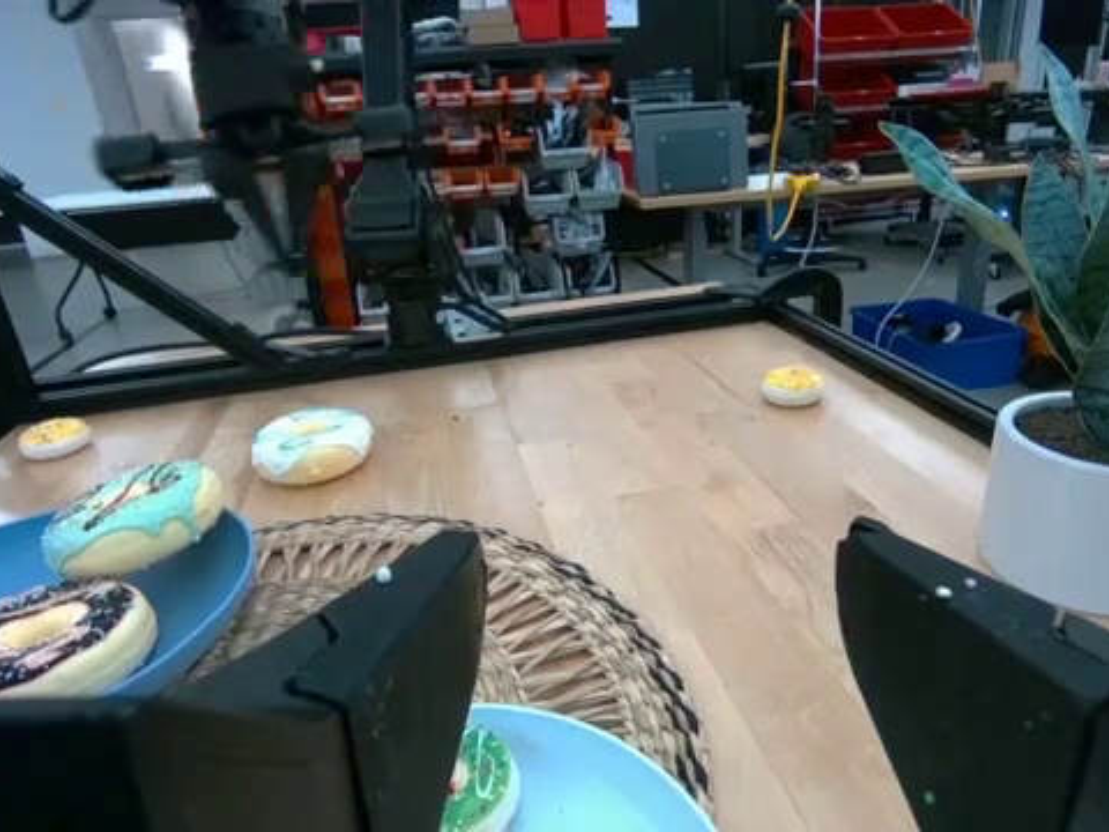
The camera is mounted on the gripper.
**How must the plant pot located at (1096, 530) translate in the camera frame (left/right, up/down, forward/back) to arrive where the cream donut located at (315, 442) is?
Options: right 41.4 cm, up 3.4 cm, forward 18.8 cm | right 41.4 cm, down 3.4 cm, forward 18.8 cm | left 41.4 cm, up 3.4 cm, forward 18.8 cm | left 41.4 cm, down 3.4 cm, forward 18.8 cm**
left 41.4 cm, up 3.4 cm, forward 18.8 cm

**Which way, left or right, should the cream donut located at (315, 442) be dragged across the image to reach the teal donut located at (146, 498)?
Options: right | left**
left

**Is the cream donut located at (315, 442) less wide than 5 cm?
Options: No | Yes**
No

